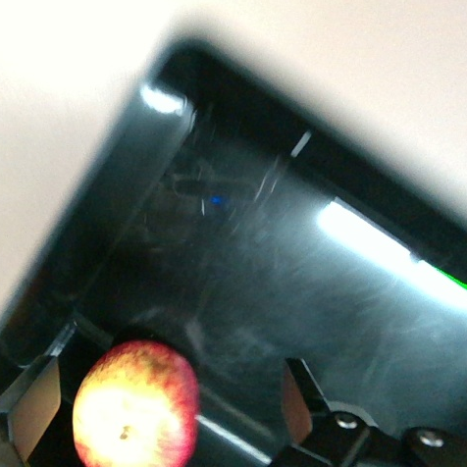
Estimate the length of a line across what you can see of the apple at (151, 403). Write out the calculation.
True size ≈ 5.6 cm
Endpoints: (74, 403), (198, 403)
Apparent size = 198 − 74 = 124 px
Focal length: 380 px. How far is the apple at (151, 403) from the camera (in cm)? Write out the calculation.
Distance = focal length × true size / apparent size = 380 × 5.6 / 124 = 17.2 cm
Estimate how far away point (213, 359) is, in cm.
25.7
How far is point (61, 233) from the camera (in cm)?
16.3
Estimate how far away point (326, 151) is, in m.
0.184
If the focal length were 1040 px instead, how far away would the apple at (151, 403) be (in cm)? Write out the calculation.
Distance = focal length × true size / apparent size = 1040 × 5.6 / 124 = 47.0 cm
